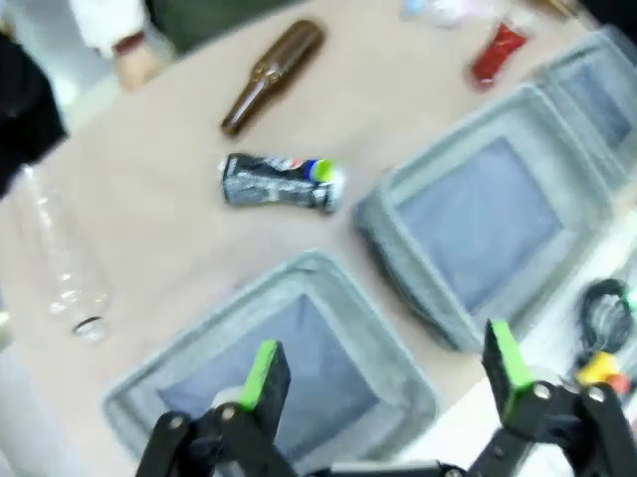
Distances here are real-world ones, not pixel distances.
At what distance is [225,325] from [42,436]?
1.084 ft

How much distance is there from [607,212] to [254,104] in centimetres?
47.9

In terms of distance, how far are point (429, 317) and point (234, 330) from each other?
21.2cm

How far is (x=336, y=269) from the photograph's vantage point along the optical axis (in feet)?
1.11

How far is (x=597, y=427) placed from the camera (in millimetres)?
65

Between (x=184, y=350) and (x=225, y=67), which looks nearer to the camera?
(x=184, y=350)

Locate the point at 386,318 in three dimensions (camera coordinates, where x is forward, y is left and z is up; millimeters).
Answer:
(407, -79, -86)

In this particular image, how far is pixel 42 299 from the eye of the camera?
37.5 centimetres

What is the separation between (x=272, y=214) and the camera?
16.55 inches

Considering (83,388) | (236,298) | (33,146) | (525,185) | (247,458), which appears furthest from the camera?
(33,146)

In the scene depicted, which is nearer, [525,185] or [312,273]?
[312,273]

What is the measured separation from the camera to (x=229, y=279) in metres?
0.40

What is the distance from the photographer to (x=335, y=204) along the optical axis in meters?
0.39

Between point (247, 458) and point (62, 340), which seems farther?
point (62, 340)

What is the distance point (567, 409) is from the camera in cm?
7.8

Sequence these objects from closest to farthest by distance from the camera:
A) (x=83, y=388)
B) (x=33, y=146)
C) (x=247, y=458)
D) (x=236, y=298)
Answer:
1. (x=247, y=458)
2. (x=236, y=298)
3. (x=83, y=388)
4. (x=33, y=146)

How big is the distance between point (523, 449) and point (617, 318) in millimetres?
753

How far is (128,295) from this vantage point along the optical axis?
0.39 m

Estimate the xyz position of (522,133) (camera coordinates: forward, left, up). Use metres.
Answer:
(0.429, -0.282, 0.153)

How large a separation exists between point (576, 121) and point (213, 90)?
507 mm

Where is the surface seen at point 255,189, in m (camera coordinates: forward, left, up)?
(0.378, 0.068, 0.059)

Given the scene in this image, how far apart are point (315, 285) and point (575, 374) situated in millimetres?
543

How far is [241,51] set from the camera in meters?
0.46
